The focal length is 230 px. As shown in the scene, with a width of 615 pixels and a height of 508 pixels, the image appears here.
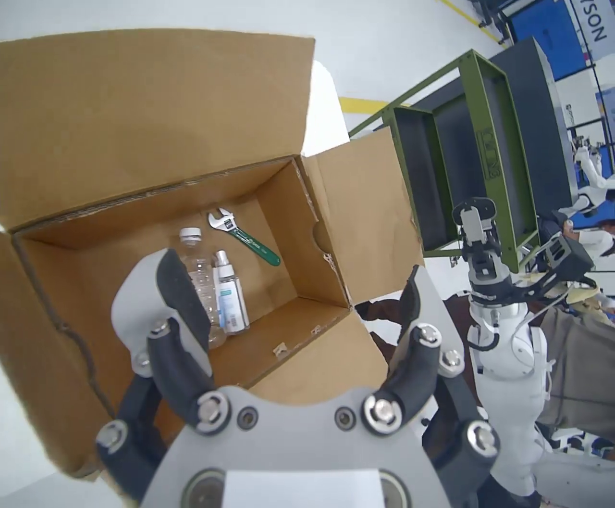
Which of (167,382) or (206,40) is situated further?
(206,40)

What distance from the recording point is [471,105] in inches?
27.57

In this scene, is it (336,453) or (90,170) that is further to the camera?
(90,170)

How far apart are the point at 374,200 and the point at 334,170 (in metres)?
0.067

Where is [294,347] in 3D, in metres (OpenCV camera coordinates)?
(-0.005, 0.115, 0.289)

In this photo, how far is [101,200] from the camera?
0.196m

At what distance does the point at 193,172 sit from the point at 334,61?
204.1cm

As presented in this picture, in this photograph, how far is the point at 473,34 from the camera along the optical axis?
284.8 cm

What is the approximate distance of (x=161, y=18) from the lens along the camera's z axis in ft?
3.538

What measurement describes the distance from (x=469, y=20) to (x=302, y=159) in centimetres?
469.3

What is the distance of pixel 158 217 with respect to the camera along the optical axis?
0.311m

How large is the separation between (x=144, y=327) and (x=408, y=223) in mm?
319

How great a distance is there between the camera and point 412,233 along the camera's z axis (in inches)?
12.45

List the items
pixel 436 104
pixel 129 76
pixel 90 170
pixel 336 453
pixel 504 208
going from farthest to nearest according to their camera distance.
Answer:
pixel 436 104
pixel 504 208
pixel 90 170
pixel 129 76
pixel 336 453

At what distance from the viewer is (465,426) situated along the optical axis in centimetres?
6.2

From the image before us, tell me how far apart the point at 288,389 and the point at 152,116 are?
298mm

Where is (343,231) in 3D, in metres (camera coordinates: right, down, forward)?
(0.061, -0.035, 0.316)

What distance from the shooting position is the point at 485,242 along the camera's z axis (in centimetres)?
32.6

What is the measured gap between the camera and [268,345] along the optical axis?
31.6 cm

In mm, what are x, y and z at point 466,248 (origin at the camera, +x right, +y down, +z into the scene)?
(258, -12, 345)

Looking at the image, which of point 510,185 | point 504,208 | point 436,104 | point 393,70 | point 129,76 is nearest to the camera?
point 129,76

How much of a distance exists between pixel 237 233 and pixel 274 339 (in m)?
0.188
